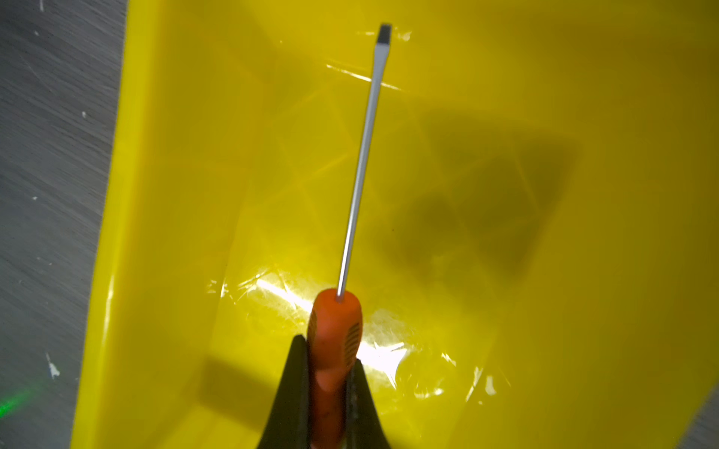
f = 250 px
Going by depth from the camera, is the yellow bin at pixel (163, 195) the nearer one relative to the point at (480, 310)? yes
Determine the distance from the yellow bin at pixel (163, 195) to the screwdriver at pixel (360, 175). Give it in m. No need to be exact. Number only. 0.08
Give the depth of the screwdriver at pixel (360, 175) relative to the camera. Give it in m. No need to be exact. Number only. 0.07
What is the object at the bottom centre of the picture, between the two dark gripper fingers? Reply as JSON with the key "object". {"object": "screwdriver"}
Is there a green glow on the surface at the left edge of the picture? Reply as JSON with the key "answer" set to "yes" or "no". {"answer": "yes"}
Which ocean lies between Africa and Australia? The Indian Ocean
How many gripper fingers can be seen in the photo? Two gripper fingers can be seen.
